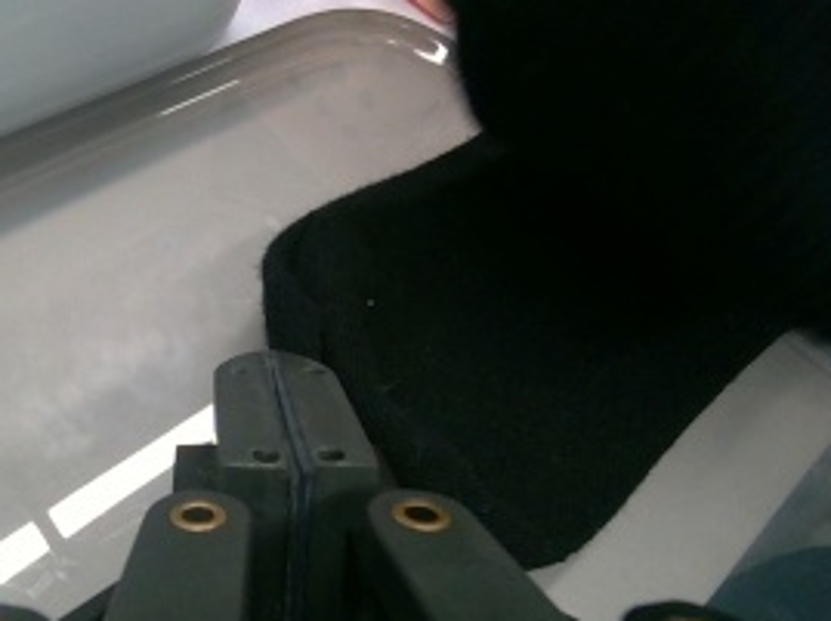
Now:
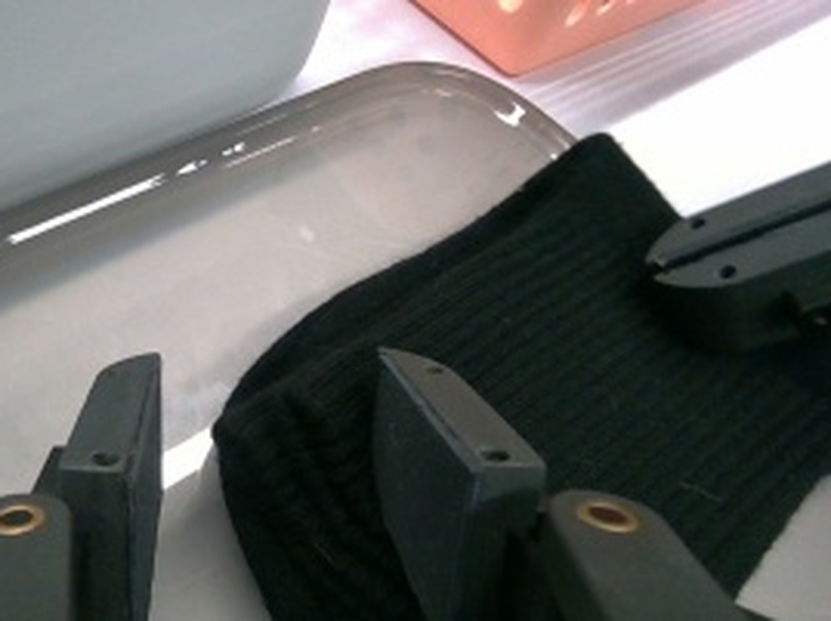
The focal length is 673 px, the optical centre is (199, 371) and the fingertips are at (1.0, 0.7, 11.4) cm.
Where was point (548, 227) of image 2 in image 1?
[481, 173]
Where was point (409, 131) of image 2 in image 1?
[343, 79]
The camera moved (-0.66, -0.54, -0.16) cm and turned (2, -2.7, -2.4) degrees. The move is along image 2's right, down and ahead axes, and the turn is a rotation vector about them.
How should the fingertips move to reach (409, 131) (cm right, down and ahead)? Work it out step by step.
Same point in image 1: (343, 79)
Lens distortion: small
Without the rotation = (343, 79) rotated by (-2, 2.7, 2.4) degrees = (386, 110)
Disparity in x = 386 - 409 = -23 px
Pixels from centre = 386 - 199 = 187 px
Depth = (focal length * move right - pixels from centre * move ahead) / disparity = (673 * (-0.66) - 187 * (-0.16)) / (-23) = (-444.18 - (-29.92)) / (-23) = -414.26 / (-23) = 18.0 cm
Right of the camera = (x - centre x) * depth / focal length = (409 - 199) * 18.0 / 673 = 5.6 cm
Down from the camera = (y - centre y) * depth / focal length = (131 - 371) * 18.0 / 673 = -6.4 cm
Offset = (right, down, depth) - fingertips = (5.6, -6.4, 18.0) - (1.0, 0.7, 11.4) = (4.6, -7.1, 6.6) cm
Would the fingertips close on that exact spot? no
